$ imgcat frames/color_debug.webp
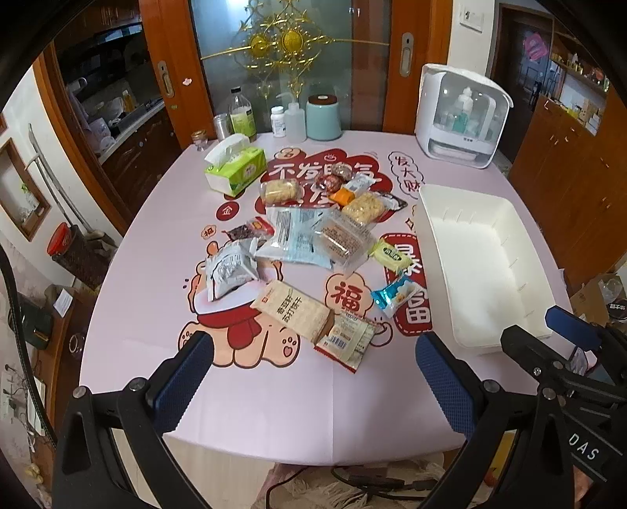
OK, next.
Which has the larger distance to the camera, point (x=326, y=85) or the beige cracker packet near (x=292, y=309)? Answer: Point (x=326, y=85).
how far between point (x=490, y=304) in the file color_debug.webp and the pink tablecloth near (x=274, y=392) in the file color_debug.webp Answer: 403 millimeters.
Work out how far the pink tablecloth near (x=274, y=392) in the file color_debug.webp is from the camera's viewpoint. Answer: 308 millimeters.
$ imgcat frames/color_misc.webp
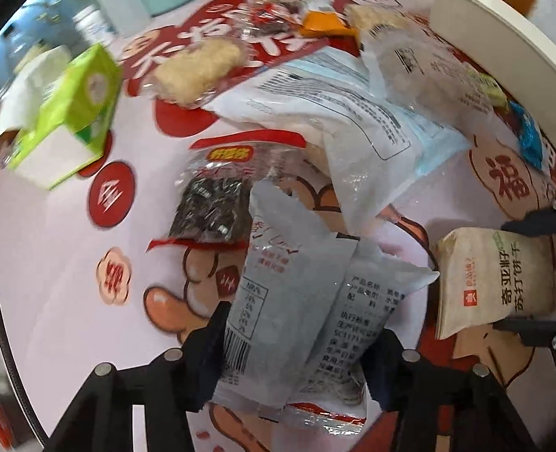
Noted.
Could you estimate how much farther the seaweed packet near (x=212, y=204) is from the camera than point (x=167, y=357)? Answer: 60 millimeters.
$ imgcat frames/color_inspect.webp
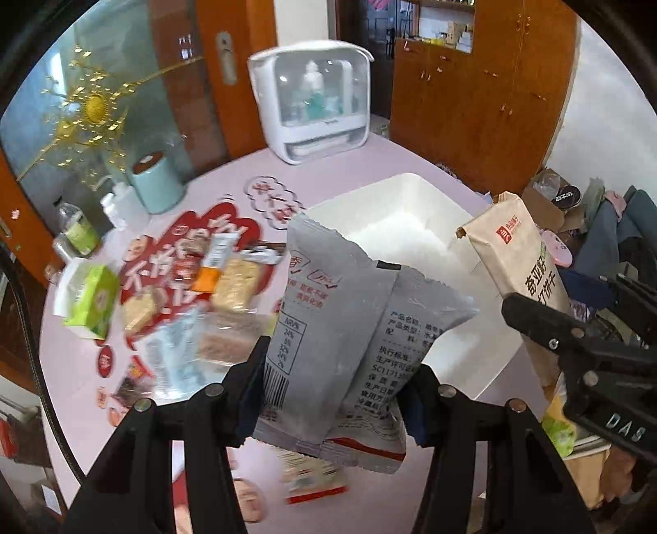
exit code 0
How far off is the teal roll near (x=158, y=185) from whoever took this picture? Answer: 457 millimeters.
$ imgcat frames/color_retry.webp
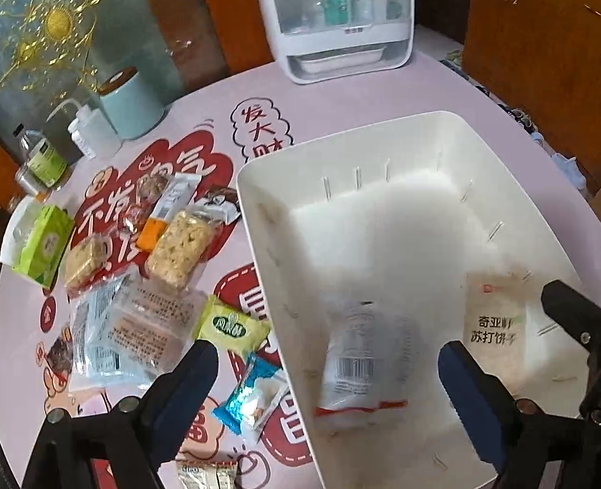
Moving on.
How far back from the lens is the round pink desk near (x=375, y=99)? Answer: 433 millimeters.
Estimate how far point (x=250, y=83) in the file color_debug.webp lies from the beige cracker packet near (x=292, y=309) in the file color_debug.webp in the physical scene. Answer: 738 millimeters.
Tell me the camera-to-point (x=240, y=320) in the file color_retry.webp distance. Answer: 270 millimeters.
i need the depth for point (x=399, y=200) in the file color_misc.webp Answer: 144 millimeters.
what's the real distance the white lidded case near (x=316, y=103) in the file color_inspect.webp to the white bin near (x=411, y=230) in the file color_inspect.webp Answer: 374 millimeters.
